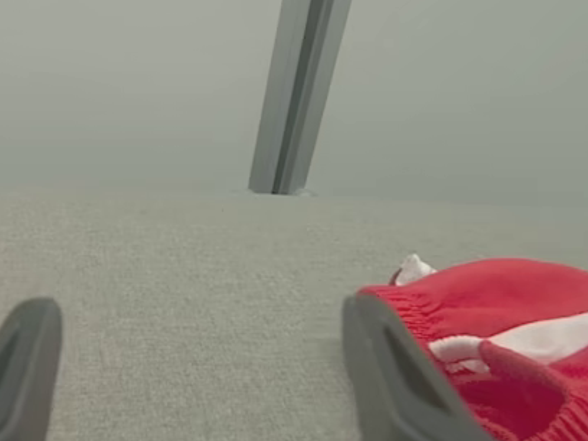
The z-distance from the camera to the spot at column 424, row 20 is 27.4 inches.
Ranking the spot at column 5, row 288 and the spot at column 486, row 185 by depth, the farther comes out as the spot at column 486, row 185.
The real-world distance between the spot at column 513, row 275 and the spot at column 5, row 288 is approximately 8.9 inches.
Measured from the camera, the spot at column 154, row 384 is 10.6 inches away.
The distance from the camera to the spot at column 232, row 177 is 29.1 inches.
